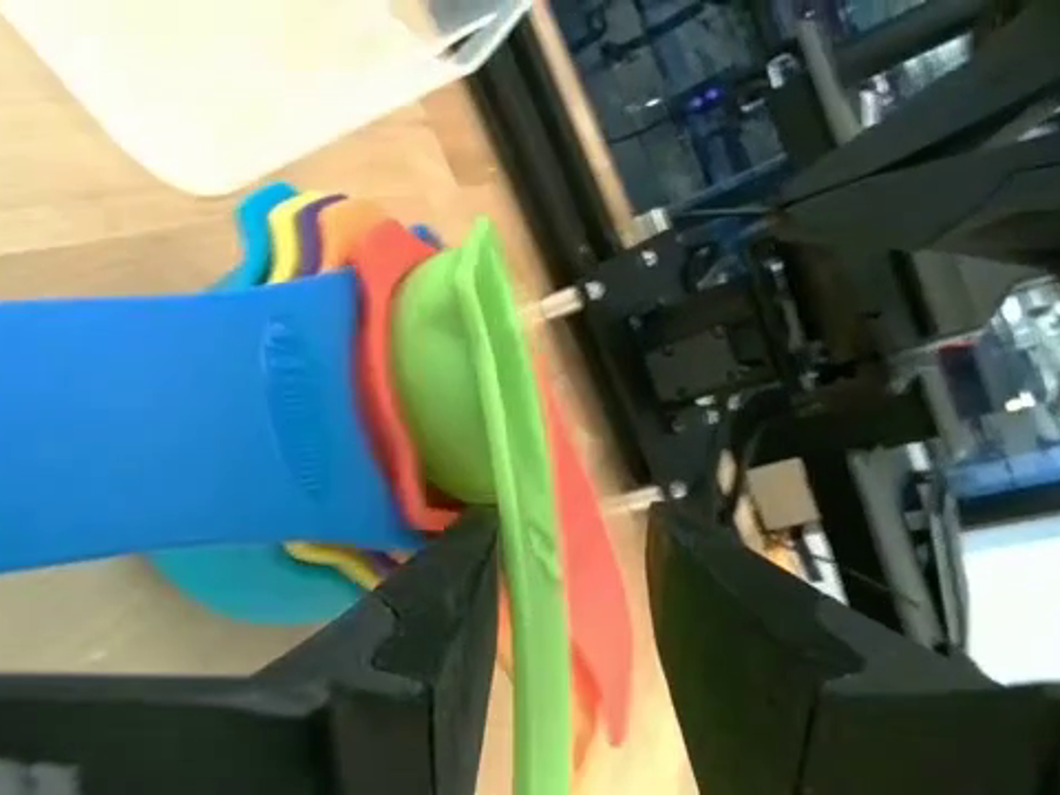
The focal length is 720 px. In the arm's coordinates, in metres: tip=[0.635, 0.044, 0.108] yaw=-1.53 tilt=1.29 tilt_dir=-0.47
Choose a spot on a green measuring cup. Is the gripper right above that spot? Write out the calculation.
Green measuring cup: pixel (464, 376)
Spot straight below the gripper: (285, 608)
Gap right in the picture ≈ -0.016 m (measured parallel to the ground, though from here the point appears right of the landing spot)
Gap up in the picture ≈ 0.025 m
Picture right, in the arm's axes = (cos(yaw), sin(yaw)) = (cos(-1.53), sin(-1.53)) = (0.041, -0.999)
Picture up, in the arm's axes = (-sin(yaw), cos(yaw)) = (0.999, 0.041)
Move = gap right · picture right + gap up · picture up = -0.016 · (0.041, -0.999) + 0.025 · (0.999, 0.041) = (0.024, 0.017) m
Goal = tip + move = (0.635, 0.044) + (0.024, 0.017) = (0.659, 0.061) m
Distance to move = √(0.024² + 0.017²) = 0.029 m
Lined up (within 0.02 m)? 0.029 ≥ 0.02, so no
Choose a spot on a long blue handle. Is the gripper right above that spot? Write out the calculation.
Long blue handle: pixel (140, 427)
Spot straight below the gripper: (285, 608)
Gap right in the picture ≈ -0.051 m
Gap up in the picture ≈ 0.002 m
Picture right, in the arm's axes = (cos(yaw), sin(yaw)) = (cos(-1.53), sin(-1.53)) = (0.041, -0.999)
Picture up, in the arm's axes = (-sin(yaw), cos(yaw)) = (0.999, 0.041)
Move = gap right · picture right + gap up · picture up = -0.051 · (0.041, -0.999) + 0.002 · (0.999, 0.041) = (0.000, 0.051) m
Goal = tip + move = (0.635, 0.044) + (0.000, 0.051) = (0.635, 0.095) m
Distance to move = √(0.000² + 0.051²) = 0.051 m
Lined up (within 0.02 m)? 0.051 ≥ 0.02, so no
